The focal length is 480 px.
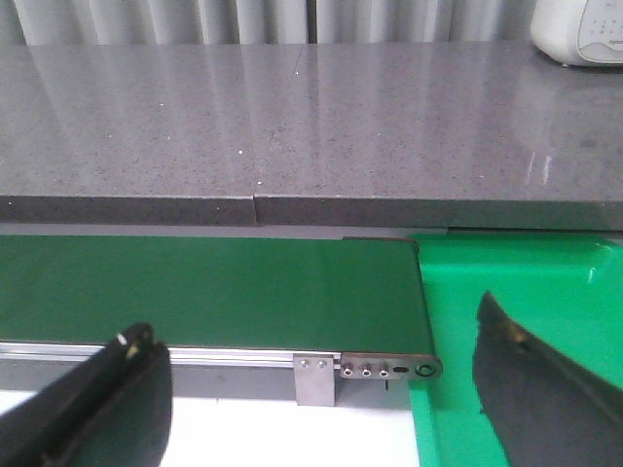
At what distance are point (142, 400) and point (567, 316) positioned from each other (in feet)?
1.67

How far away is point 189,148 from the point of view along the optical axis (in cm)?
64.6

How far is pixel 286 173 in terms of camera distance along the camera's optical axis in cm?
58.2

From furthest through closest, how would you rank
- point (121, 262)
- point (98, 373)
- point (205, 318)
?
1. point (121, 262)
2. point (205, 318)
3. point (98, 373)

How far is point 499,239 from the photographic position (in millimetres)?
558

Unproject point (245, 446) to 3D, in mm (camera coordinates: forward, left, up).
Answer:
(403, 52, -187)

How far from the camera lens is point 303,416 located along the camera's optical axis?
422mm

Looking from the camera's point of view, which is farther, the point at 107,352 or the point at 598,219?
the point at 598,219

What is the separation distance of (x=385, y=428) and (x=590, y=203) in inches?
12.69

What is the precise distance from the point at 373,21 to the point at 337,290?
737 mm

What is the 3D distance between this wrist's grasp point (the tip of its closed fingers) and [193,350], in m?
0.31

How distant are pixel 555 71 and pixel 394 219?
521mm

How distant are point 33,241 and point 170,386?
47.6 centimetres

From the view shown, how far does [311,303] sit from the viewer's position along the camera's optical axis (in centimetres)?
43.7

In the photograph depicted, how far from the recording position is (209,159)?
0.62 meters

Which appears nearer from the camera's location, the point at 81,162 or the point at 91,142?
the point at 81,162

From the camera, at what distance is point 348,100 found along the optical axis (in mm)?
769

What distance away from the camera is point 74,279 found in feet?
1.54

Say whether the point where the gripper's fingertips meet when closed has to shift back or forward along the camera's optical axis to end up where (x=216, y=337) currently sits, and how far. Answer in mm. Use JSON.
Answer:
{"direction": "forward", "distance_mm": 291}

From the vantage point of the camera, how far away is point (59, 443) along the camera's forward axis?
7.2 centimetres

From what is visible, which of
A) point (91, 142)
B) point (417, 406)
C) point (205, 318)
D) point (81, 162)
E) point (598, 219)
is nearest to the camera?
point (417, 406)

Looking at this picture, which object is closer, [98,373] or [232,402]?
[98,373]

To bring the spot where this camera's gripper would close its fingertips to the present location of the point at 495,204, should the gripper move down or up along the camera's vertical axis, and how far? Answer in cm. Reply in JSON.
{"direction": "up", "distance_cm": 5.1}

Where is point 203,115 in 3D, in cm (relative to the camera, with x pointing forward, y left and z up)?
(73.7, 16.0, 16.4)

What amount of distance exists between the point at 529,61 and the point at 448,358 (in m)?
0.67

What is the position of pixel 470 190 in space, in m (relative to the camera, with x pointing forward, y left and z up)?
(0.538, -0.182, 0.036)

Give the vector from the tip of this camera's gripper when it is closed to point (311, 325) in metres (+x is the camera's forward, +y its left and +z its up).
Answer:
(0.299, 0.000, -0.058)
